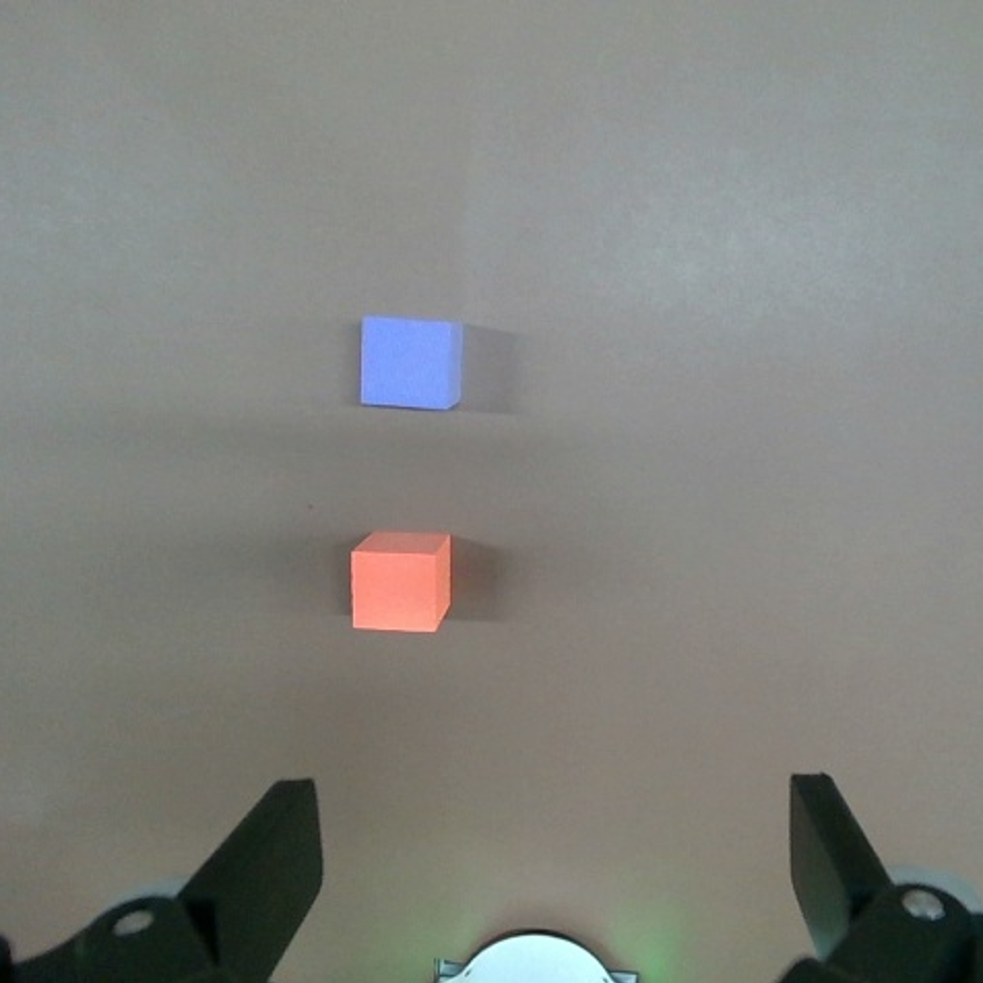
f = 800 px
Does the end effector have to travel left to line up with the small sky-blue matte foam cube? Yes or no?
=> yes
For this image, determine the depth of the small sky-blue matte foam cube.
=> around 545 mm
